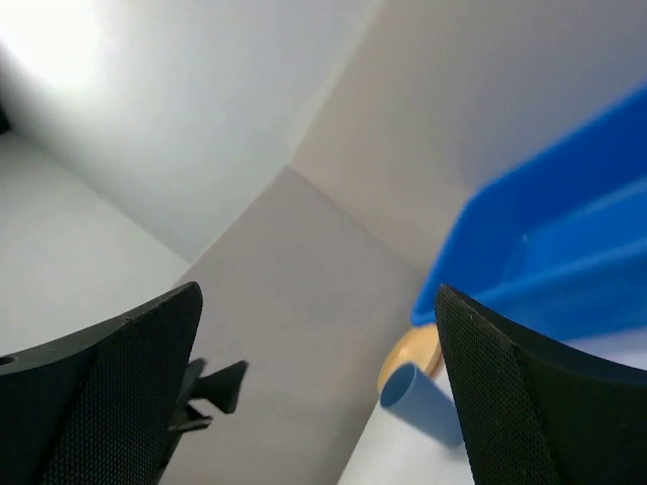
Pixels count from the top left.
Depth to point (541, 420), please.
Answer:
2.8 in
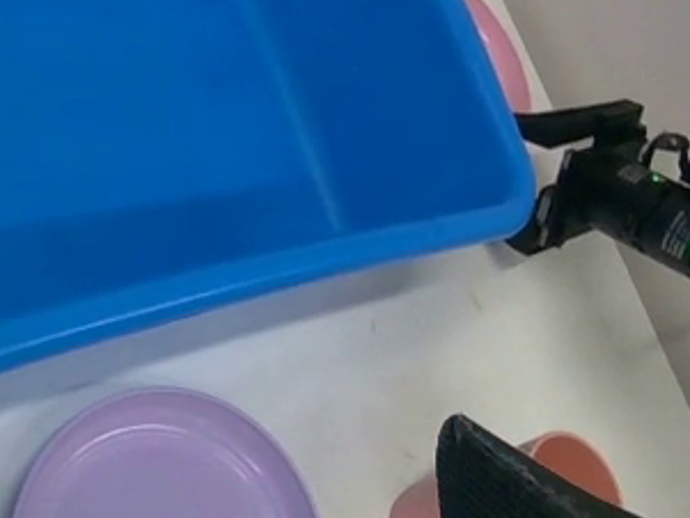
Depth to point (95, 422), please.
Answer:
18.8 in
